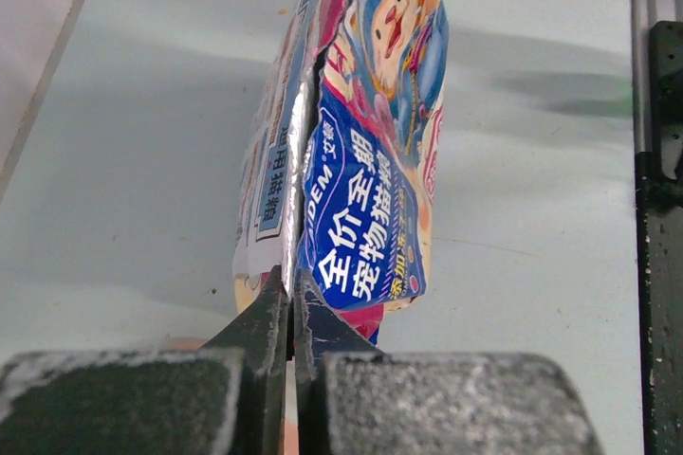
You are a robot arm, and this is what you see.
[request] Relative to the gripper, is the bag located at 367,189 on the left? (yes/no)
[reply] no
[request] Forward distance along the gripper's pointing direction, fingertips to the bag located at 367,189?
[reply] 73 millimetres or so.
